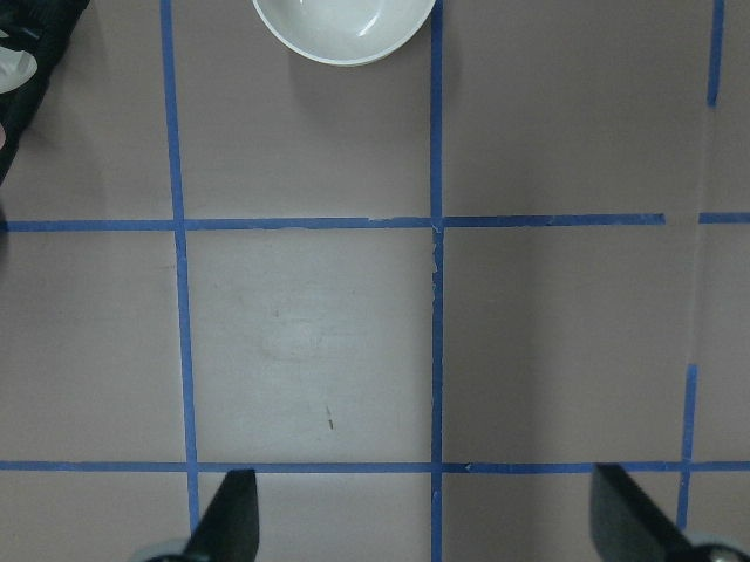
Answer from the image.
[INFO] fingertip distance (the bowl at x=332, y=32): 42.4 centimeters
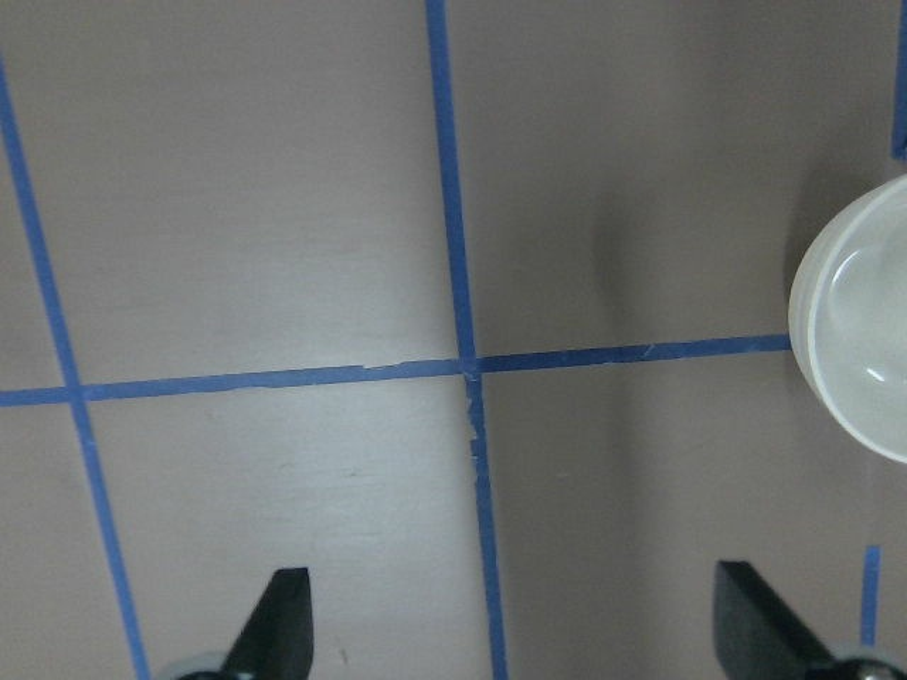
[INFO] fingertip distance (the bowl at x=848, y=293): 30.6 centimeters
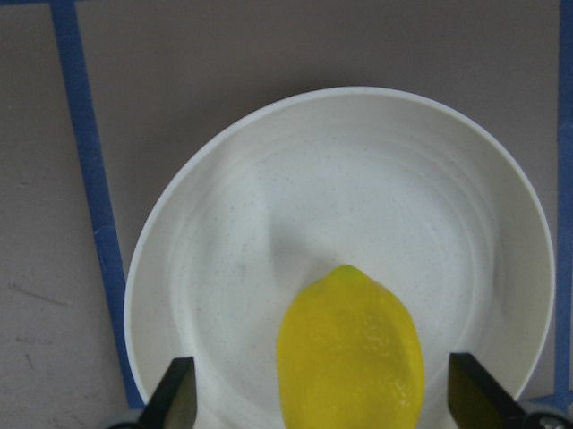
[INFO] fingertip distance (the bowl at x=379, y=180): 9.0 centimeters
